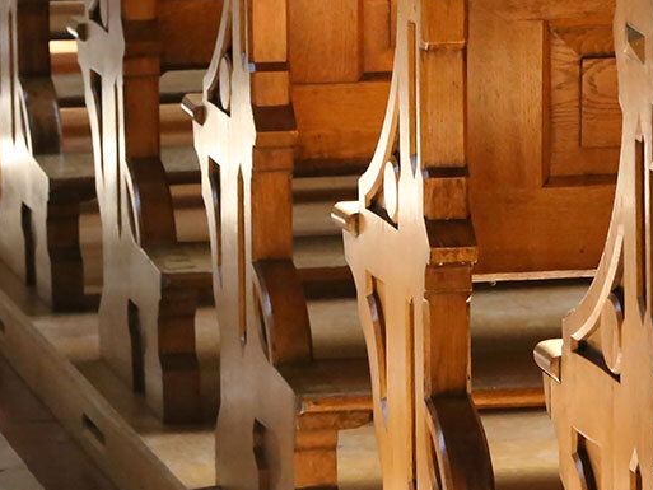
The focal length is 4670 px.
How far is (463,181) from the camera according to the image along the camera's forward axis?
587 centimetres

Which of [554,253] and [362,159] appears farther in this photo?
[362,159]

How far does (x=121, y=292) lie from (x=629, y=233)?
419cm

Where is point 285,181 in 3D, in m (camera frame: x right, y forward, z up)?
(-0.06, 7.33, 0.10)

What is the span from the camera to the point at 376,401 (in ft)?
21.3

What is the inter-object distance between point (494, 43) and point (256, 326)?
148 cm

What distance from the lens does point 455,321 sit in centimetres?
599

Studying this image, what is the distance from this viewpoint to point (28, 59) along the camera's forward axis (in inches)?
404

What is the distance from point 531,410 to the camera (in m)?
7.94

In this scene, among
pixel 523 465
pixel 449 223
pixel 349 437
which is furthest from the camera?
pixel 349 437

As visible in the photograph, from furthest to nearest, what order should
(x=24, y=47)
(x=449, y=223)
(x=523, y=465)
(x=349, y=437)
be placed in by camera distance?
(x=24, y=47) > (x=349, y=437) > (x=523, y=465) > (x=449, y=223)

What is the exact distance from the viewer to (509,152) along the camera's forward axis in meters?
6.21

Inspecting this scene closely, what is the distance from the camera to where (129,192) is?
347 inches

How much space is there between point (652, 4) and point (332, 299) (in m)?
4.15

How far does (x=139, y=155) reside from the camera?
8.83 meters

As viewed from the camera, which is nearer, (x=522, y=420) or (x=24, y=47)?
(x=522, y=420)

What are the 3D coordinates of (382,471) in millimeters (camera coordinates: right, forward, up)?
(80, 6700, -325)

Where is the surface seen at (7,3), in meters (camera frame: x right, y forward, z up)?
(-0.70, 10.32, 0.53)

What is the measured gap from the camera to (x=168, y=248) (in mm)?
8695

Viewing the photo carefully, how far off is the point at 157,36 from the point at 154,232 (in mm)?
367

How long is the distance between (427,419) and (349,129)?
1.52 meters

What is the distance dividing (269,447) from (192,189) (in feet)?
12.5

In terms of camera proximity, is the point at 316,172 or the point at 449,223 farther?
the point at 316,172
